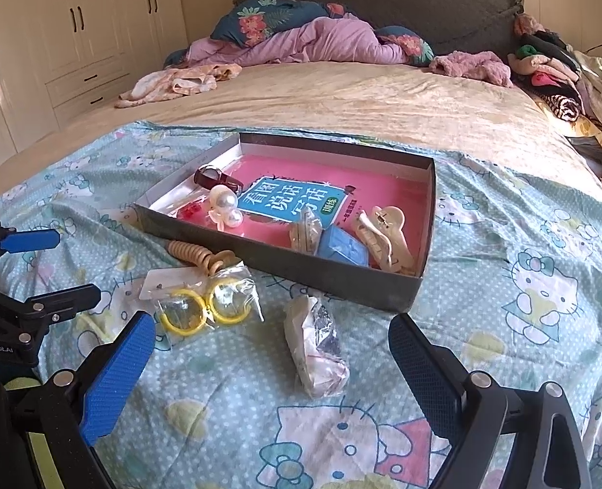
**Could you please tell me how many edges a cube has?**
12 edges

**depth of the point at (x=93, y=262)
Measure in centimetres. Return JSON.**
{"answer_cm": 28.1}

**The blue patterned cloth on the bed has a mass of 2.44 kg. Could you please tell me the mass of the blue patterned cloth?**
2.44 kg

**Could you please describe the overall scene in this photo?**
A bed is covered partly by a light blue cloth with a cartoon cat pattern, and an open, shallow box with a pink interior sits on it, holding several small items. A few more small items, including a clear packet with yellow rings, lie in front of the box near the dark gripper jaws. Behind them are a tan bed cover, rumpled bedding, a pile of folded clothes and pale cabinets.

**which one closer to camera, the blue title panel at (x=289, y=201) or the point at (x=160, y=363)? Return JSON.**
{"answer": "point at (x=160, y=363)"}

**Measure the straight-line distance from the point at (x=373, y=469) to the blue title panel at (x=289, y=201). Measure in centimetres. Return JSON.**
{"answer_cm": 28.2}

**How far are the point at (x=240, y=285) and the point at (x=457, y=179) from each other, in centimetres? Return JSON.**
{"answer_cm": 32.9}

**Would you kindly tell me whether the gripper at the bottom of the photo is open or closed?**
The gripper is open.

